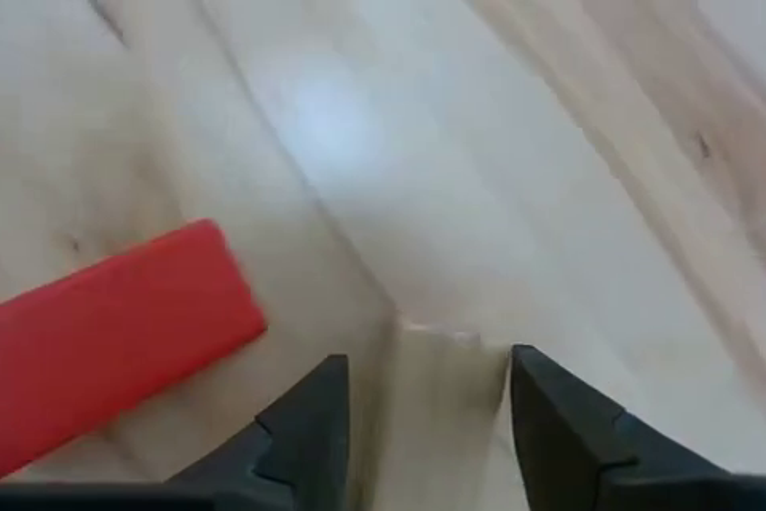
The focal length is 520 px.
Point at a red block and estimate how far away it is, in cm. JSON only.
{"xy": [71, 352], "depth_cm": 9.9}
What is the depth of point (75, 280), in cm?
10.1
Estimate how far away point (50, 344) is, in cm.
9.9
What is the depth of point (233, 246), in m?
0.115
